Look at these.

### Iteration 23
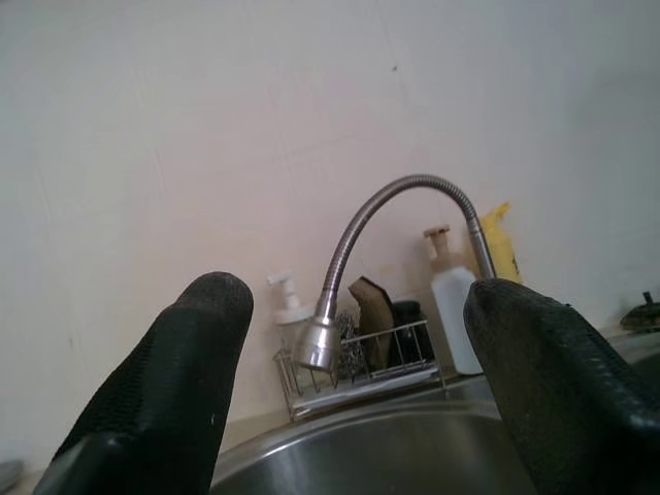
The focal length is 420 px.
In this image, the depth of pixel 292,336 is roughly 569 mm.
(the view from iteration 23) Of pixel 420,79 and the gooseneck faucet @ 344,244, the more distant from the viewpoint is pixel 420,79.
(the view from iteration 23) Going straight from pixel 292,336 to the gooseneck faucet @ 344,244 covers 221 mm.

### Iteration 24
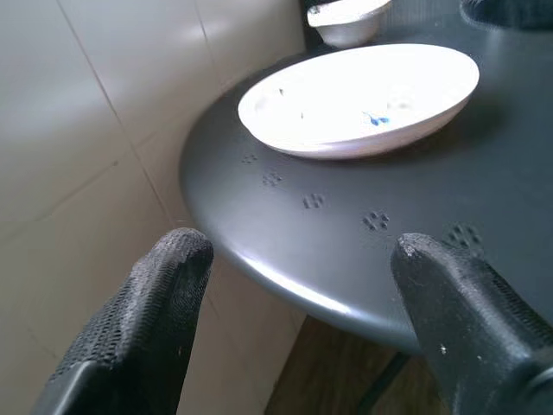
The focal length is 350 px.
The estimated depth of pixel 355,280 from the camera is 214 mm.

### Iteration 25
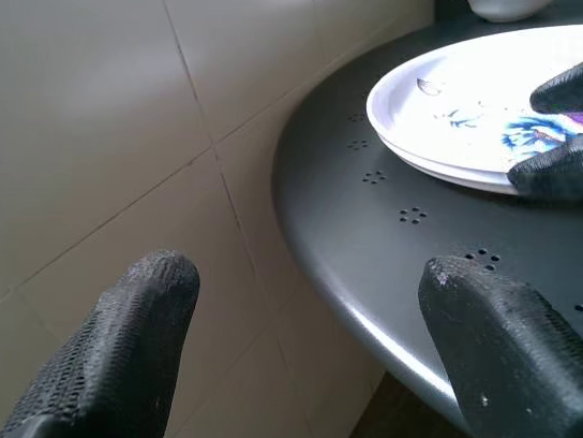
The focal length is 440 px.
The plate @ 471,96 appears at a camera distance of 363 mm.
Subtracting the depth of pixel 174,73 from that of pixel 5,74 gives -98 mm.
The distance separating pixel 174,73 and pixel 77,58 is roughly 81 mm.
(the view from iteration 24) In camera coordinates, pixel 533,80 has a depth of 346 mm.
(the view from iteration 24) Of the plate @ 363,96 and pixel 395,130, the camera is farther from the plate @ 363,96.
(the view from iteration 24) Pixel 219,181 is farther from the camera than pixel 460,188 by 92 mm.
